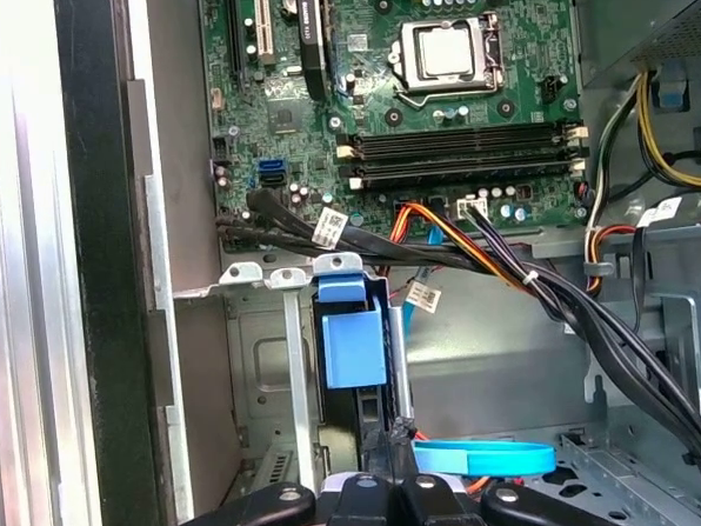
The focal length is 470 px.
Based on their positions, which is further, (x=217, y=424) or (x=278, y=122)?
(x=278, y=122)

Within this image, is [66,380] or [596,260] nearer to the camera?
[596,260]

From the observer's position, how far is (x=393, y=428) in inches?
6.65

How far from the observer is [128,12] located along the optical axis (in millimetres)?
154

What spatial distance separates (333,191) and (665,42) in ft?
0.681

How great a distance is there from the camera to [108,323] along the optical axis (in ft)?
0.481

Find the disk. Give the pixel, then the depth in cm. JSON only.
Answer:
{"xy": [353, 340], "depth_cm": 16.3}

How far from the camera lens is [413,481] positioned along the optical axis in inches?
4.54

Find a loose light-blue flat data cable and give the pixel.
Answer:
(482, 458)

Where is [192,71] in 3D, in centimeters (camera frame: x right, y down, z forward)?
(-9.5, -11.5, 28.0)

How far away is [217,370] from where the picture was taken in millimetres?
280

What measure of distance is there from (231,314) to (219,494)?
11.4 centimetres

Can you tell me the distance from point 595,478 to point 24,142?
0.425m

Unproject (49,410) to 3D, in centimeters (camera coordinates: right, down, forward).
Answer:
(-20.8, 10.2, 32.1)

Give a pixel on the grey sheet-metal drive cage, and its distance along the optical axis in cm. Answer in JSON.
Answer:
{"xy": [266, 371], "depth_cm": 31.6}

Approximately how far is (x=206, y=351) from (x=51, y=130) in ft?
0.652

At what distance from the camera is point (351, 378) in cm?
16.2

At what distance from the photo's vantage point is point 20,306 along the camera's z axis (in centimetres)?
32.0

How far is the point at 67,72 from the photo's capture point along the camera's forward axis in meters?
0.147

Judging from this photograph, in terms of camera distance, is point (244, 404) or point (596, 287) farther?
point (244, 404)
